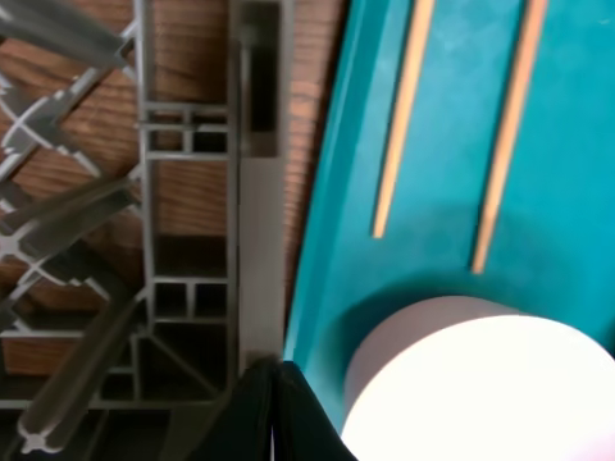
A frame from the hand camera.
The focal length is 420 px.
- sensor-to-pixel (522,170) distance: 19.7 cm
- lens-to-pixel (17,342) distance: 18.7 cm
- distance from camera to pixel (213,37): 16.6 cm
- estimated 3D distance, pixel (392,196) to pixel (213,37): 10.2 cm
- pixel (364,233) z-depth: 19.4 cm
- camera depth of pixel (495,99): 18.6 cm
